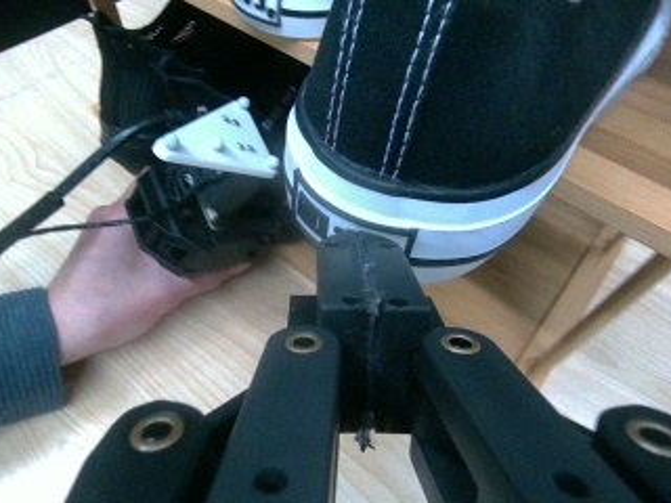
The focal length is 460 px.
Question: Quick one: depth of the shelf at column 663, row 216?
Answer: Measured from the camera, the shelf at column 663, row 216 is 15 cm away.

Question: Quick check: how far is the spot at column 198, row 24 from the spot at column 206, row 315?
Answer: As the crow flies, the spot at column 198, row 24 to the spot at column 206, row 315 is 24 cm.

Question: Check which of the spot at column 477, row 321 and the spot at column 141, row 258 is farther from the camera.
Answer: Of the spot at column 477, row 321 and the spot at column 141, row 258, the camera is farther from the spot at column 477, row 321.

